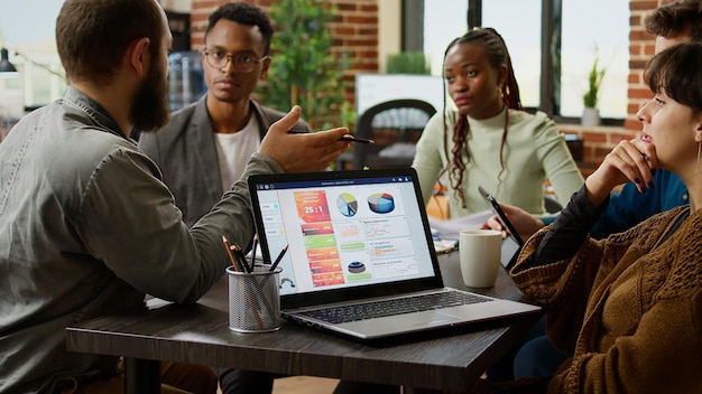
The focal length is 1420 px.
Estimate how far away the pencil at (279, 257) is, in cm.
249.0
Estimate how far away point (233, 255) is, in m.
2.47
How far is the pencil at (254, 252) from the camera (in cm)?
256.2
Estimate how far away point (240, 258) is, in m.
2.48
